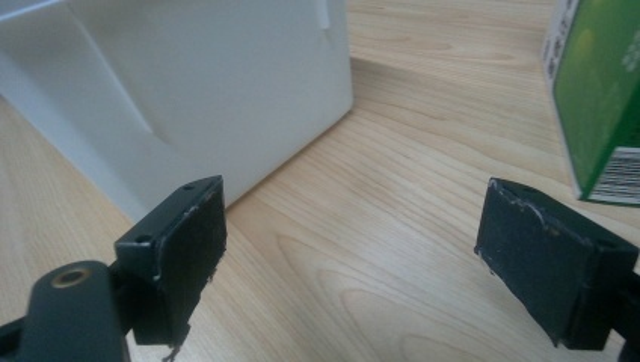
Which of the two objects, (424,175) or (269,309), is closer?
(269,309)

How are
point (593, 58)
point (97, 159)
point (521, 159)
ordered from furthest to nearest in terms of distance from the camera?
point (521, 159) > point (593, 58) > point (97, 159)

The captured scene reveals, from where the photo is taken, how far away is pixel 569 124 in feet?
0.56

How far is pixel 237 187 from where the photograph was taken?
182 millimetres

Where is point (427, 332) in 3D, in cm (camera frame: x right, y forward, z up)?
(4.1, 12.4, -5.8)

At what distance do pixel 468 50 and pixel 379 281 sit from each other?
0.22 metres

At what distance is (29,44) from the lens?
96 millimetres

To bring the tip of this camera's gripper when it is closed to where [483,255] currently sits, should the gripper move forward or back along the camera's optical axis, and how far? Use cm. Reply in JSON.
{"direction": "back", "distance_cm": 1.7}

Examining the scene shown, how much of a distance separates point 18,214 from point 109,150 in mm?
161

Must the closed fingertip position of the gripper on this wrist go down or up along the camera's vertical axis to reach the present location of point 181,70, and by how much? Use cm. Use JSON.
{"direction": "up", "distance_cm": 5.1}

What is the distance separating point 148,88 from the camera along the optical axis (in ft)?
0.41

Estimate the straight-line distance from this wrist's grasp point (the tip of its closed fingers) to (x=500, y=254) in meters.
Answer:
0.05

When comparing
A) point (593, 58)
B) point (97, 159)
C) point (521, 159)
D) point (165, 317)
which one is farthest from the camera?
point (521, 159)

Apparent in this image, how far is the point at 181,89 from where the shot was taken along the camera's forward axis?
13.5 cm

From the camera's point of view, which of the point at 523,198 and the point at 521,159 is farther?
the point at 521,159

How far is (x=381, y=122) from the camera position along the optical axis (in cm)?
22.1

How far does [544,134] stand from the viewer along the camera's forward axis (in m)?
0.19

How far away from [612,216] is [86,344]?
0.622 ft

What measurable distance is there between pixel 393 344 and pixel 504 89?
0.19m

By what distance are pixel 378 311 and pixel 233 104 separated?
0.11 metres

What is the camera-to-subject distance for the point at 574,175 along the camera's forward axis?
0.517ft

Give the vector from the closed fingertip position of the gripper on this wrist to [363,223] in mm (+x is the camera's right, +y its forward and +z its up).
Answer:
(13, 53, -15)

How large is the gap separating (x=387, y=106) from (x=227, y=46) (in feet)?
0.42

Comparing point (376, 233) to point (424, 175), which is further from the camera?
point (424, 175)

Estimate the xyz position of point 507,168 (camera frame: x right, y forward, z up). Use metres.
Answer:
(0.100, 0.174, 0.007)

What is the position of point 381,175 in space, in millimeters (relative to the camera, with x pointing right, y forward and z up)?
(35, 187, 3)

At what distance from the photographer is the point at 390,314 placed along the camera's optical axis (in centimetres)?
13.1
